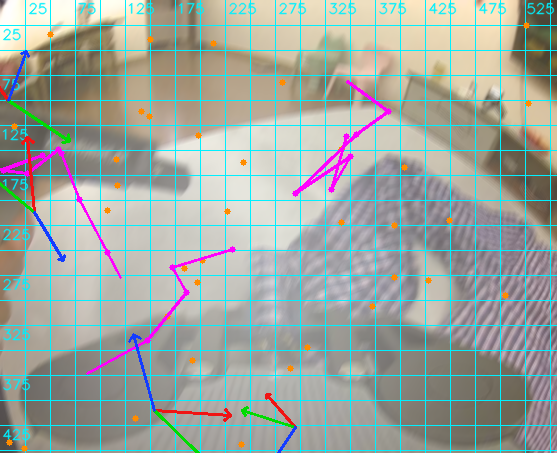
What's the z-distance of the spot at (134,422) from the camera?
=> 40 mm
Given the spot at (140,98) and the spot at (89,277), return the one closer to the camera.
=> The spot at (89,277)
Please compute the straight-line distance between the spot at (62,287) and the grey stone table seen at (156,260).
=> 67 mm
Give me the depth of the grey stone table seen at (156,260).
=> 136 mm
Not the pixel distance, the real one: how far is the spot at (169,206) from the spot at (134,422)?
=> 146 mm
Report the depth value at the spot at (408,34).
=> 1304 mm
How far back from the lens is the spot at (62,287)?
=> 116 mm
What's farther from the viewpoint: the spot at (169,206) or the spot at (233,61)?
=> The spot at (233,61)
